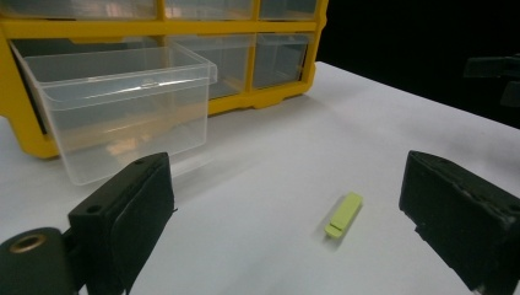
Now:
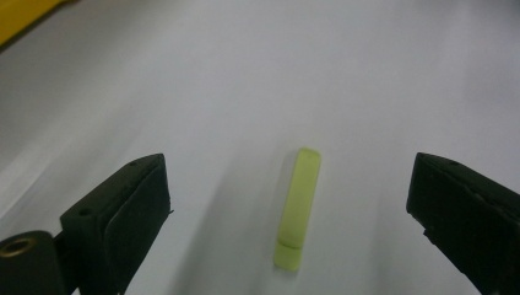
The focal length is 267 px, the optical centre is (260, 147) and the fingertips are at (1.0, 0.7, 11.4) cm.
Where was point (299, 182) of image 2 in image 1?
[347, 202]
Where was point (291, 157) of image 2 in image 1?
[342, 198]
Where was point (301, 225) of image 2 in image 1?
[345, 219]
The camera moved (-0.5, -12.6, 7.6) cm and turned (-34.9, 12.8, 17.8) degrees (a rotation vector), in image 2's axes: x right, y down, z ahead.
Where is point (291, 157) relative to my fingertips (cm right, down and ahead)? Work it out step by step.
In image 1: (342, 198)
Lens distortion: small
Corrected for the turn = (342, 198) rotated by (34.9, -12.8, -17.8) degrees = (269, 10)
Parallax in y = 10 - 157 = -147 px
Pixels from centre = 10 - 147 = -137 px
Depth = (focal length · move down - pixels from centre · move ahead) / parallax = (267 · (-12.6) - (-137) · 7.6) / (-147) = (-3364.2 - (-1041.2)) / (-147) = -2323 / (-147) = 15.8 cm
Right of the camera = (x - centre x) · depth / focal length = (291 - 260) · 15.8 / 267 = 1.8 cm
Down from the camera = (y - centre y) · depth / focal length = (157 - 147) · 15.8 / 267 = 0.6 cm
Offset = (right, down, depth) - fingertips = (1.8, 0.6, 15.8) - (1.0, 0.7, 11.4) = (0.8, -0.1, 4.4) cm
If I closed now, would that point be between the fingertips? no
